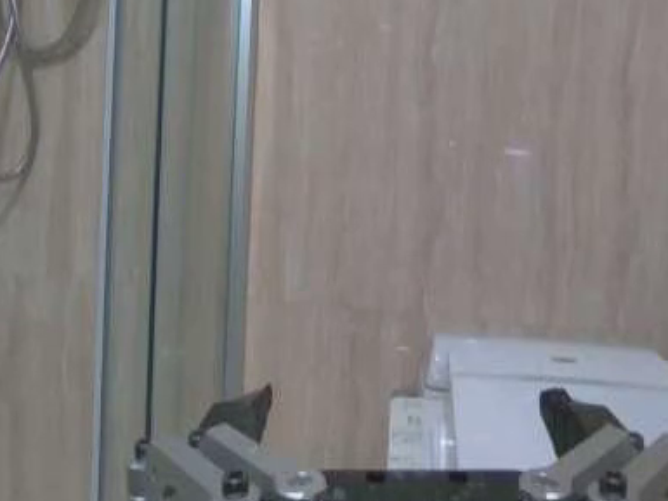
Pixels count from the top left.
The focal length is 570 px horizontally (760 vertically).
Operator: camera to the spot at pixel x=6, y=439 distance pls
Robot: 122.0 centimetres
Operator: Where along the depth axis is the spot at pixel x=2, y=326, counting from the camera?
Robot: 122.2 centimetres
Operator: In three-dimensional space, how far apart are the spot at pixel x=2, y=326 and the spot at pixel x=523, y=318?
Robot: 106.8 centimetres
